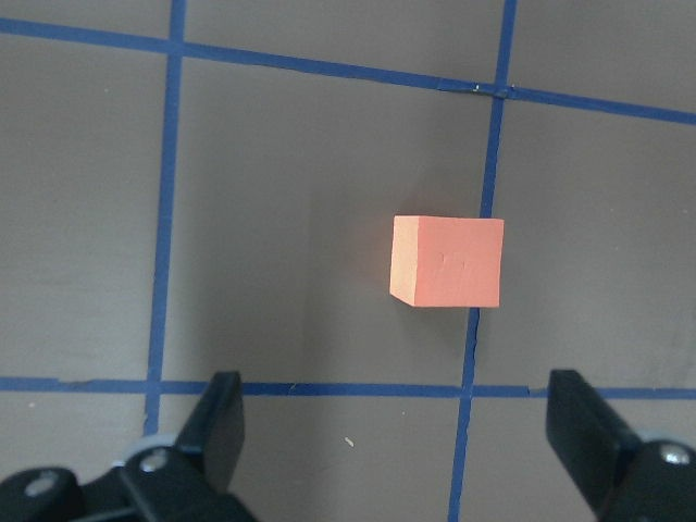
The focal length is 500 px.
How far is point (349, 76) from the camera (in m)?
0.343
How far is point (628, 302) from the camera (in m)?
0.391
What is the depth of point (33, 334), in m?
0.315
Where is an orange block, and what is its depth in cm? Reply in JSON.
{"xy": [446, 258], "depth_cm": 30.0}
